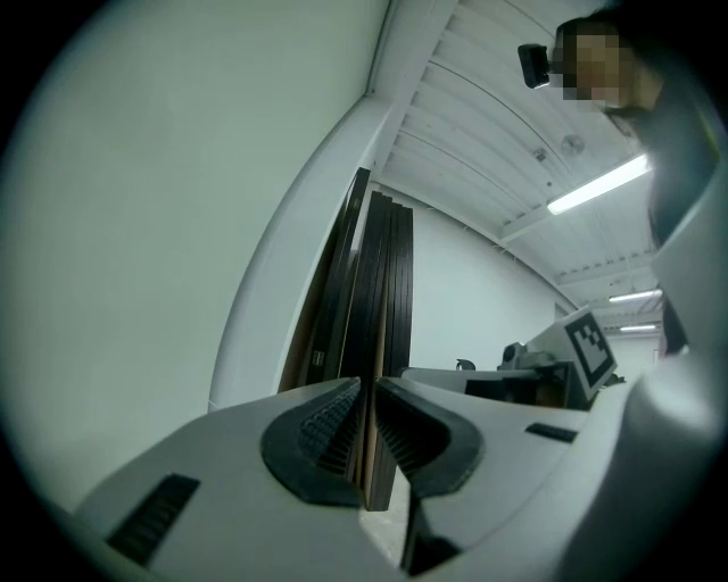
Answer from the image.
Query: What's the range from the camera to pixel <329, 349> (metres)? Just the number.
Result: 0.597
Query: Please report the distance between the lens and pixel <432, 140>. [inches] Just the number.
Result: 47.0
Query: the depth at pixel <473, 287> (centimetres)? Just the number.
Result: 200.1
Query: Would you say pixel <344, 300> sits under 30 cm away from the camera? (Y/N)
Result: N.
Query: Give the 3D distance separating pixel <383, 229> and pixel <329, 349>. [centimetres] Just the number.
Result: 60.1
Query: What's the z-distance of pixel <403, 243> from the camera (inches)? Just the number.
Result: 32.4
